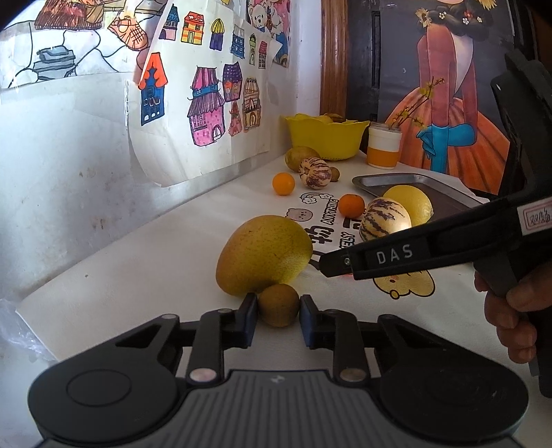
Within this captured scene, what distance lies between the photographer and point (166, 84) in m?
0.220

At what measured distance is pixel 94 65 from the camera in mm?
134

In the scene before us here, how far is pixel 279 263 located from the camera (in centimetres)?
15.9

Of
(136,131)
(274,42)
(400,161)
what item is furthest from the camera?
(400,161)

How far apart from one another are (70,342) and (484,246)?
0.693 feet

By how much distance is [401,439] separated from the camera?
35 millimetres

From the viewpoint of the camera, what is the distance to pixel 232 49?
0.292 m

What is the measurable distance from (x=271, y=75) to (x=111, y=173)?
416 mm

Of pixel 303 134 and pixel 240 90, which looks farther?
pixel 303 134

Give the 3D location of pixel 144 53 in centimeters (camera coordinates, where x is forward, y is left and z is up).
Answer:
(17.7, 13.2, 18.4)

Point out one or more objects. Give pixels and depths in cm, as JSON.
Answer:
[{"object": "small brown round fruit", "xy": [278, 305], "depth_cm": 13.5}, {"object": "large yellow-green mango", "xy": [264, 255], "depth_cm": 15.6}]

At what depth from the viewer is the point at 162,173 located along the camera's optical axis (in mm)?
237

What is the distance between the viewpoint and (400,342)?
71 mm

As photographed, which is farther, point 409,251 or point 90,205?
point 90,205

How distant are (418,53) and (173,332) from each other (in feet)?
3.336

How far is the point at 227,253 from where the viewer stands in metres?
0.161

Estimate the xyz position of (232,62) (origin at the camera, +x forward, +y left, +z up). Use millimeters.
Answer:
(304, 66, 257)

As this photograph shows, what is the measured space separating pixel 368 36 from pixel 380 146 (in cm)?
52.1
